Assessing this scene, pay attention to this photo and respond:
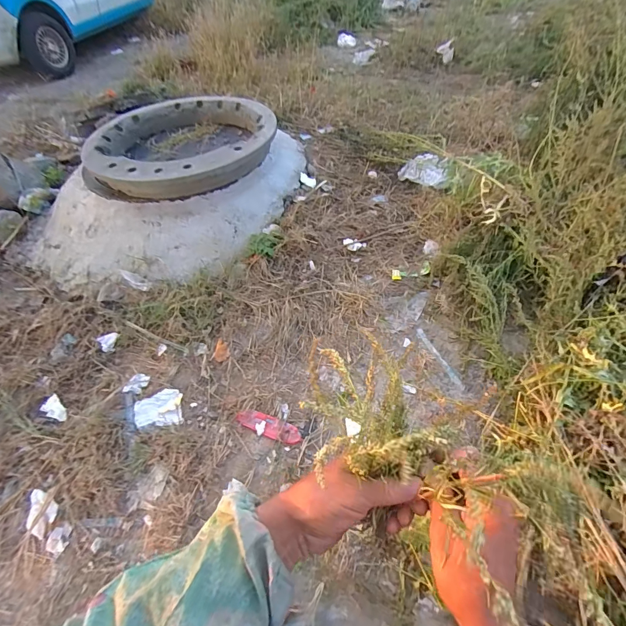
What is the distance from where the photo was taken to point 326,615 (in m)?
0.721

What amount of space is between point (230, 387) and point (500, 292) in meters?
0.861

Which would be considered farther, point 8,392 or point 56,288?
point 56,288

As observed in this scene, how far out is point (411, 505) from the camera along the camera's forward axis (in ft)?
1.084

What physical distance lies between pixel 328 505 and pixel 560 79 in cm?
165.3

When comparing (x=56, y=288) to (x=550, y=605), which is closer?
(x=550, y=605)

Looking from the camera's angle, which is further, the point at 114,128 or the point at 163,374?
the point at 114,128

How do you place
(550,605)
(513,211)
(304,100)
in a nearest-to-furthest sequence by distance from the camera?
(550,605) < (513,211) < (304,100)

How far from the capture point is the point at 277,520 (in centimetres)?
32.4

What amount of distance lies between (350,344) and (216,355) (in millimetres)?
408

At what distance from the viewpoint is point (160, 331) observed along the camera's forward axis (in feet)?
3.688

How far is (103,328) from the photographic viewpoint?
1147 mm

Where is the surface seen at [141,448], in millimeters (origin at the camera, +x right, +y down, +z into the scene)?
(-443, 350, 939)

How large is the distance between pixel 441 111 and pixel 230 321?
5.798 feet

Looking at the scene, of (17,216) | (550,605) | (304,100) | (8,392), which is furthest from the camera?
(304,100)

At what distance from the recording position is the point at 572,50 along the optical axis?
52.30 inches

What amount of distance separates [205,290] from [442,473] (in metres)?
0.998

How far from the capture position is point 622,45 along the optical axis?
1.276 metres

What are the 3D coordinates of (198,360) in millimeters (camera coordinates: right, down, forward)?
(-346, 144, 1094)

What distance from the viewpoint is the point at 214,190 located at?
133.2 centimetres

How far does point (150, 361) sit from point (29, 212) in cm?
96.0

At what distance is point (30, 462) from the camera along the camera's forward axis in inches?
35.69

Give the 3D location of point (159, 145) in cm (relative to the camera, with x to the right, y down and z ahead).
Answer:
(-66.0, -72.3, 156.2)
